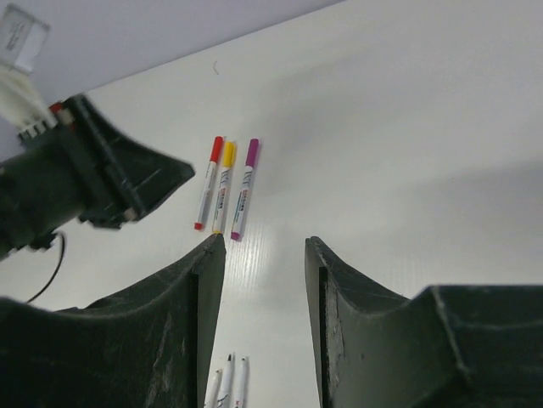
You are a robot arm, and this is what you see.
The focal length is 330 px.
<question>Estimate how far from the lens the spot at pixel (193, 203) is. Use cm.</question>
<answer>about 47.1 centimetres</answer>
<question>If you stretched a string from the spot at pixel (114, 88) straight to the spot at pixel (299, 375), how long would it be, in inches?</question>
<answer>about 26.0 inches</answer>
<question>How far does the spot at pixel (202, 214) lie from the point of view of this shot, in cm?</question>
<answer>about 44.8 centimetres</answer>
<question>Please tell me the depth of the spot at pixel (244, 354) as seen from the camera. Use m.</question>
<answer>about 0.353 metres</answer>
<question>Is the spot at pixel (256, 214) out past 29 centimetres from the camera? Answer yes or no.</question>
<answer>yes</answer>
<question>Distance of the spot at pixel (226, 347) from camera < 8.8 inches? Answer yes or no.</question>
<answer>no</answer>
